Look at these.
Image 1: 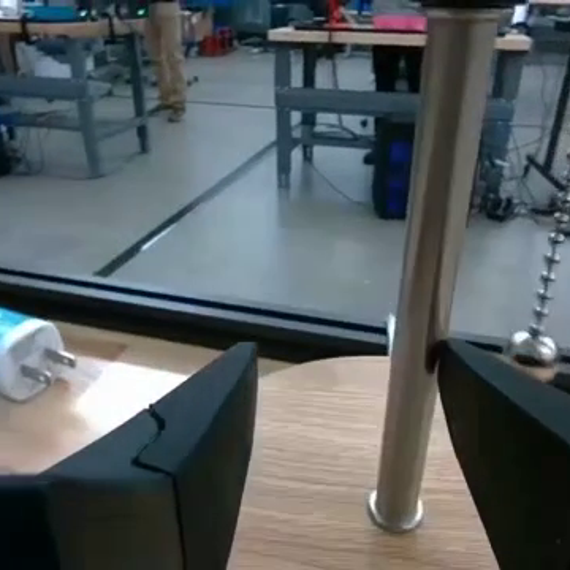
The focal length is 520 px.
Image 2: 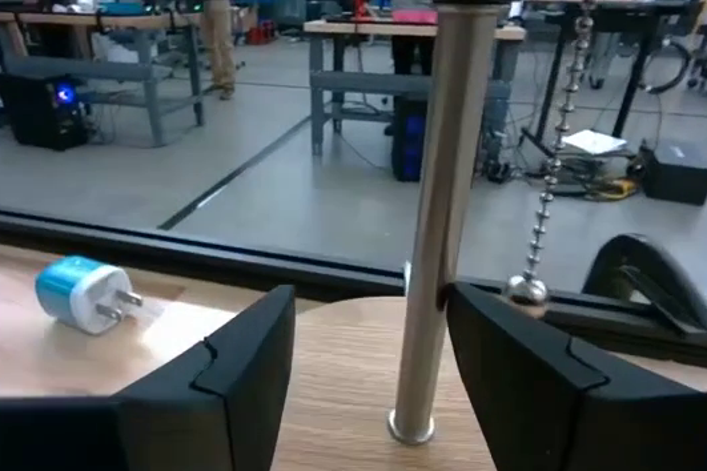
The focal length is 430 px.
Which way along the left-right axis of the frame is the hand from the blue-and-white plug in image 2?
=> Right.
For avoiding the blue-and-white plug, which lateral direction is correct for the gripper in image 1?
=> Right.
